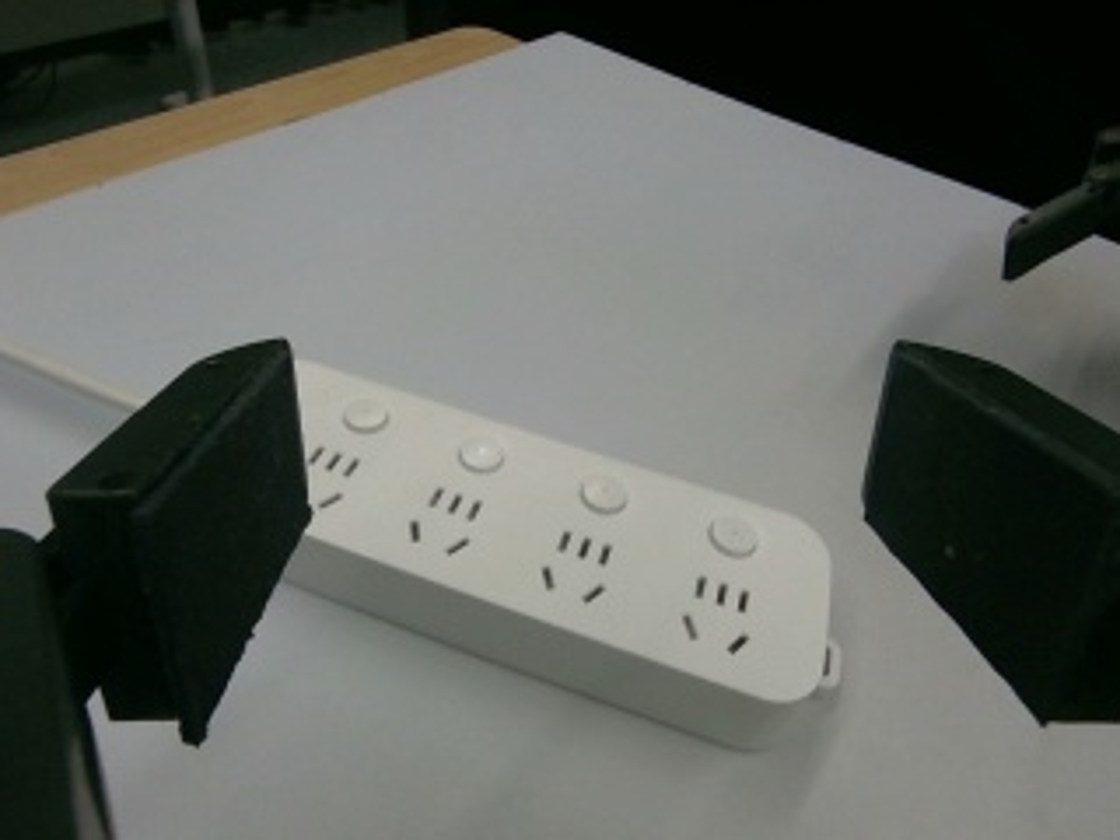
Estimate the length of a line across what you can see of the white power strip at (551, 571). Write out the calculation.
True size ≈ 7.2 cm
Opposite edges: (520, 665), (591, 452)
Size in pixels = √((591 - 520)² + (665 - 452)²) = 225 px
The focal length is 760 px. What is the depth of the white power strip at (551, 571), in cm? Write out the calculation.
Depth = focal length × true size / size in pixels = 760 × 7.2 / 225 = 24.3 cm
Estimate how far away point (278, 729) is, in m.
0.212
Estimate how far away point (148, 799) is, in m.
0.197
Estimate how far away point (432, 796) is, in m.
0.204
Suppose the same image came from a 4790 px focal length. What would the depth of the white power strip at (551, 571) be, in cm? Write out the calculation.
Depth = focal length × true size / size in pixels = 4790 × 7.2 / 225 = 153.3 cm
